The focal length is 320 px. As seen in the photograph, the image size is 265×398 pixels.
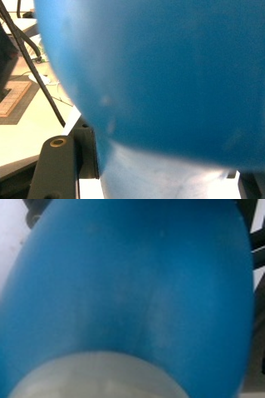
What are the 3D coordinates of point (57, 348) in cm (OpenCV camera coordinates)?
(-1.6, 1.1, 6.9)

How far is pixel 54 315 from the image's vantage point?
0.071 metres

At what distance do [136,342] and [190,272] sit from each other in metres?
0.021

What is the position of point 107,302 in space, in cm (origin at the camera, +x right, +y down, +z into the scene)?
(-0.6, 0.1, 7.0)

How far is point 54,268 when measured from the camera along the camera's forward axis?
7.4 centimetres

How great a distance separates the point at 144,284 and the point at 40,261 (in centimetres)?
2.6

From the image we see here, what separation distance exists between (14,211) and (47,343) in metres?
0.306

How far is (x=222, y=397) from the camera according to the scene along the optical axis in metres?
0.080

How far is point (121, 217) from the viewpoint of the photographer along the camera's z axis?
0.257ft

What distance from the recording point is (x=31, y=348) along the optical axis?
70 mm

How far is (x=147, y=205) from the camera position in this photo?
8.2 centimetres

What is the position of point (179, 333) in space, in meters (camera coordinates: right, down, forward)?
(0.010, 0.008, 0.073)

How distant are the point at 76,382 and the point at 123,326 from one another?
0.060ft

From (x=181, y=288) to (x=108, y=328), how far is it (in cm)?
1.9

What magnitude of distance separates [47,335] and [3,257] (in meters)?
0.310

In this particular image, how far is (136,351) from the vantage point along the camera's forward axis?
7.0 centimetres

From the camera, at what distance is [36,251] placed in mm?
79

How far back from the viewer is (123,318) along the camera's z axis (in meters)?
0.070
